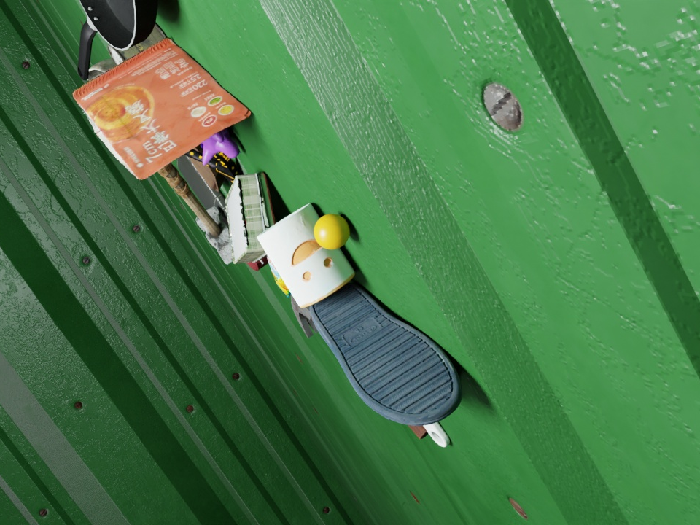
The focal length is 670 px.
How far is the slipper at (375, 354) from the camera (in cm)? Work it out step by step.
Edge pixels: (346, 284), (437, 422)
True size across the line of sight ≈ 19.6 cm
Apparent size = sqrt((437 - 346)^2 + (422 - 284)^2) = 165 px
Depth = focal length * true size / apparent size = 670 * 19.6 / 165 = 79.6 cm
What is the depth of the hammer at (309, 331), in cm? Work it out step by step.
Edge pixels: (281, 290), (425, 435)
True size across the line of sight ≈ 31.5 cm
Apparent size = sqrt((425 - 281)^2 + (435 - 290)^2) = 204 px
Depth = focal length * true size / apparent size = 670 * 31.5 / 204 = 103.5 cm
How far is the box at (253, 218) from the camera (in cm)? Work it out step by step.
Edge pixels: (244, 174), (256, 262)
True size across the line of sight ≈ 13.5 cm
Apparent size = sqrt((256 - 244)^2 + (262 - 174)^2) = 89 px
Depth = focal length * true size / apparent size = 670 * 13.5 / 89 = 101.6 cm
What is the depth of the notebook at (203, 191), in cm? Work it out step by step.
Edge pixels: (177, 159), (225, 226)
True size across the line of sight ≈ 17.3 cm
Apparent size = sqrt((225 - 177)^2 + (226 - 159)^2) = 82 px
Depth = focal length * true size / apparent size = 670 * 17.3 / 82 = 141.4 cm
